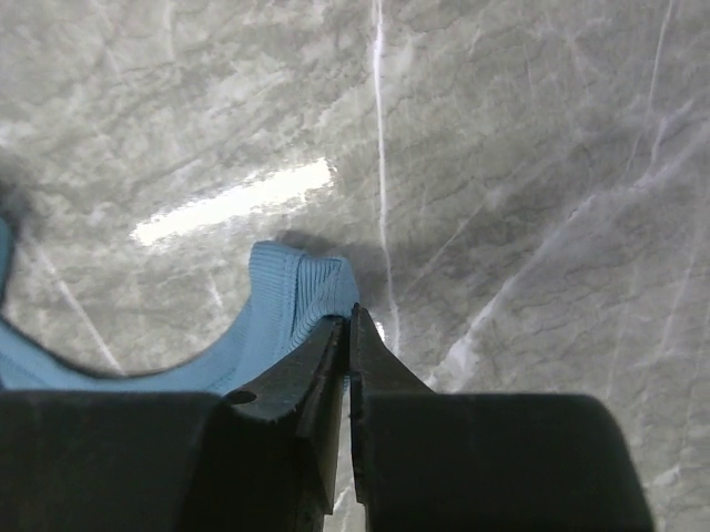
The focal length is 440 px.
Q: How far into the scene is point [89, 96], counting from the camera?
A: About 16.9cm from the camera.
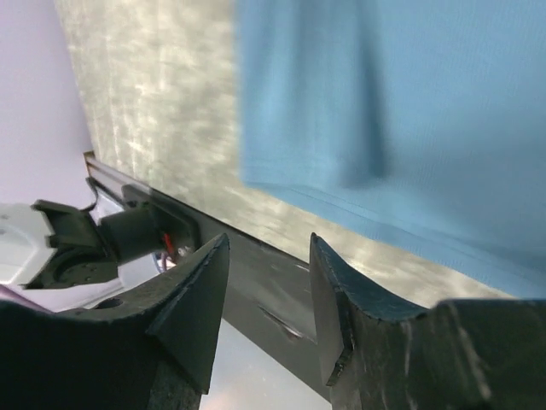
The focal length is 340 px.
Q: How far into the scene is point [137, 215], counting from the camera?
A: About 40.7cm from the camera.
